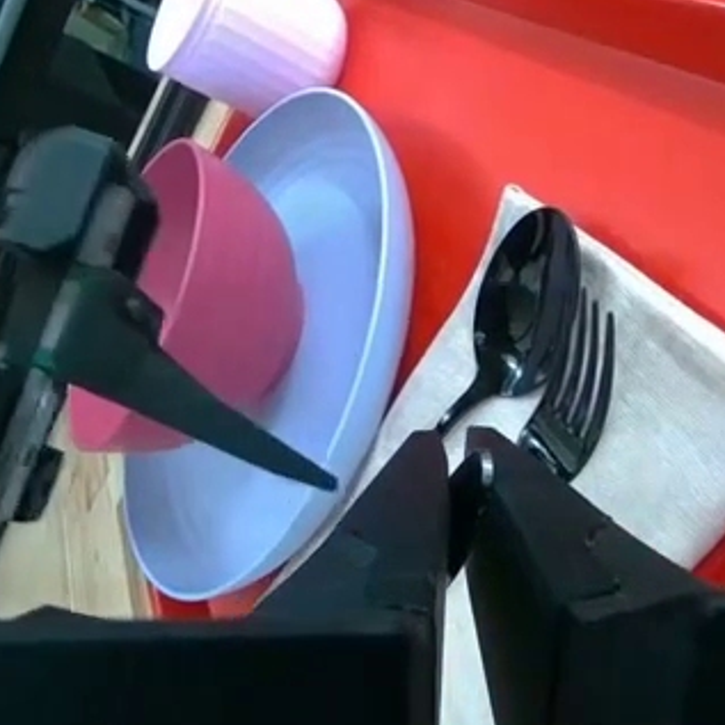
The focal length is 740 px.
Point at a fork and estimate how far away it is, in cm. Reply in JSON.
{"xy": [559, 440], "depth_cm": 22.3}
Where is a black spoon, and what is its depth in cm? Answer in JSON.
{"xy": [534, 271], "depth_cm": 22.4}
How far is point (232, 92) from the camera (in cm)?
40.8
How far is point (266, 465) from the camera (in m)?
0.195
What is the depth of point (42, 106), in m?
0.900
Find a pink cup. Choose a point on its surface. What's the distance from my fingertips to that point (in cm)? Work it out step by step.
Where the fingertips would meet: at (446, 458), depth ≈ 10.9 cm
Pink cup: at (250, 35), depth ≈ 38.8 cm
Ahead = object depth − fingertip depth = 38.8 − 10.9 = 27.9 cm
Right of the fingertips ≈ -7.6 cm
Down from the fingertips ≈ -17.4 cm
Total distance = √(ahead² + right² + down²) = √(27.9² + (-7.6)² + (-17.4)²) = 33.7 cm
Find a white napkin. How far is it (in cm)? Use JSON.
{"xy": [712, 417], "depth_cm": 18.6}
